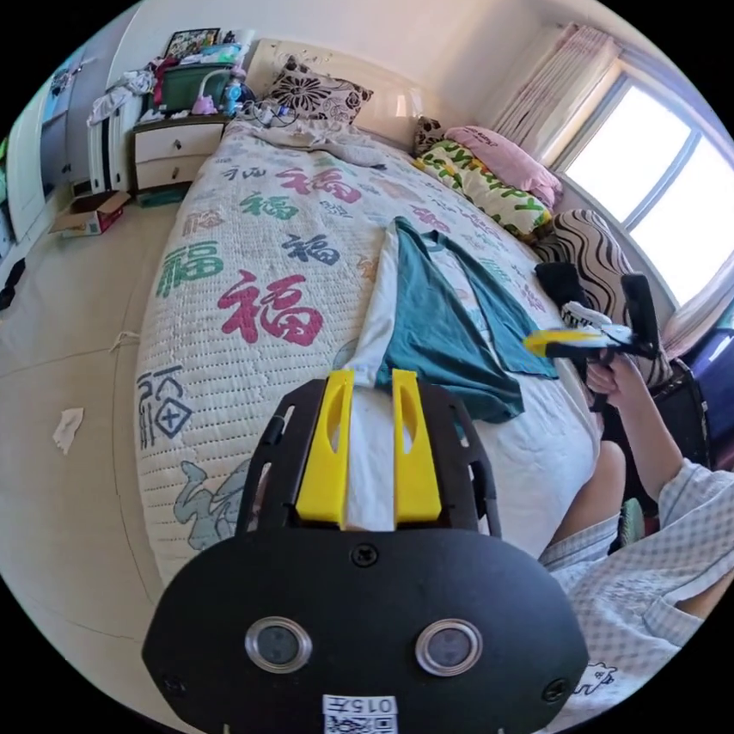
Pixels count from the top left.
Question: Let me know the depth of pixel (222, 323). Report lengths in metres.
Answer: 0.214 m

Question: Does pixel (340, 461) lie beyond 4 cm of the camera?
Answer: yes

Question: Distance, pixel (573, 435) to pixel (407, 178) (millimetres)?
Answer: 1076 mm

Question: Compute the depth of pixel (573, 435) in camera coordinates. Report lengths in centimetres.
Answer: 35.2 cm

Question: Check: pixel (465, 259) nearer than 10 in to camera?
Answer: no

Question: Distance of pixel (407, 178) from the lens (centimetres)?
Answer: 83.3 cm

